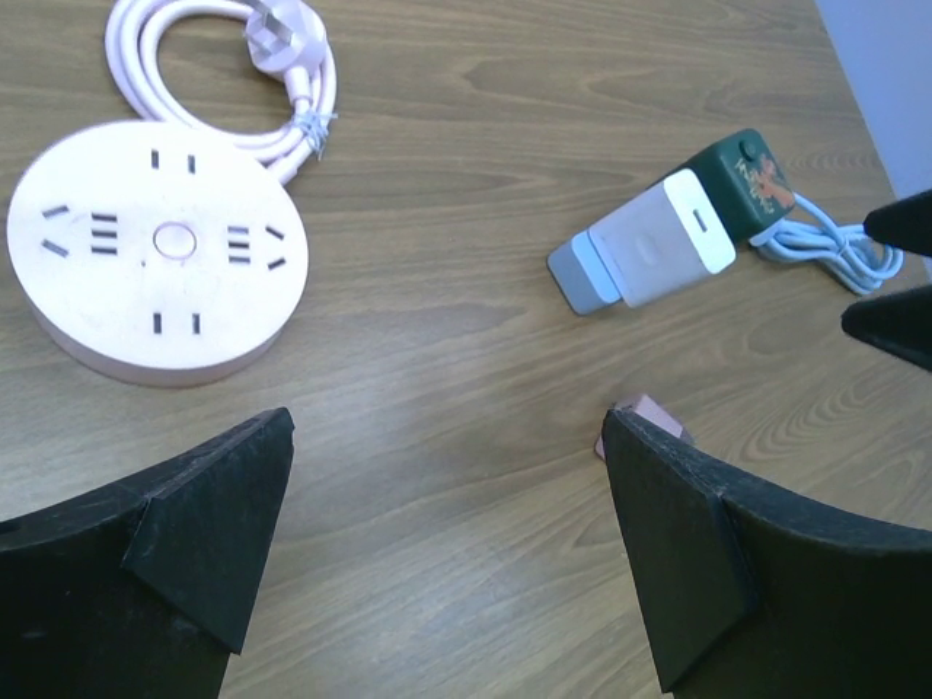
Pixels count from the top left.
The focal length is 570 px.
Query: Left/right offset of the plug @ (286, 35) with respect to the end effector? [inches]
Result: left: 3.1 inches
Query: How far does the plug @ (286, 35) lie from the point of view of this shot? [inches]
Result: about 10.2 inches
